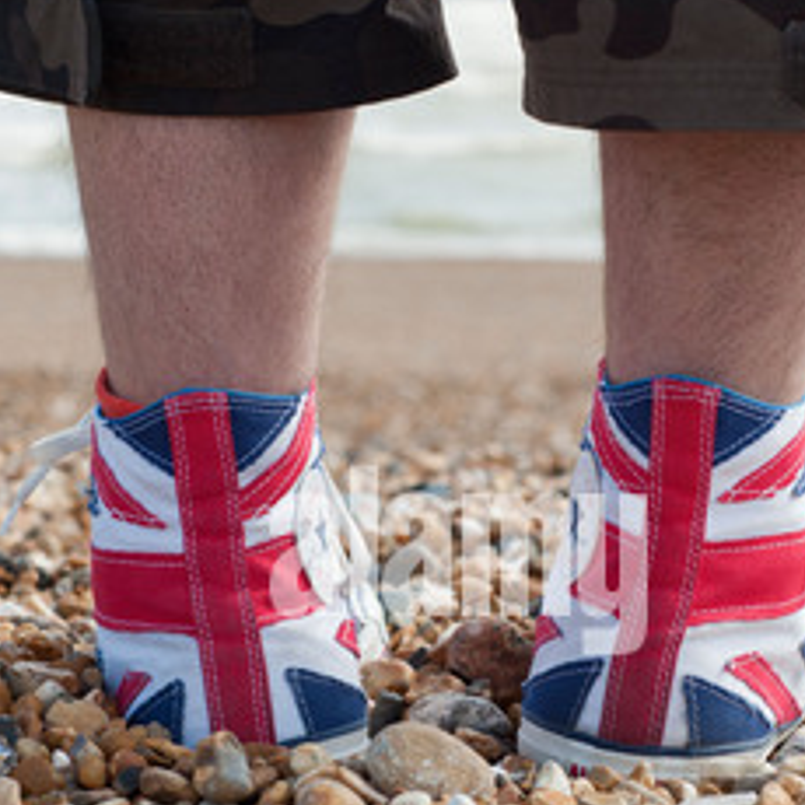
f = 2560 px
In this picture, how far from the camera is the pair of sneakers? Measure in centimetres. 95.6
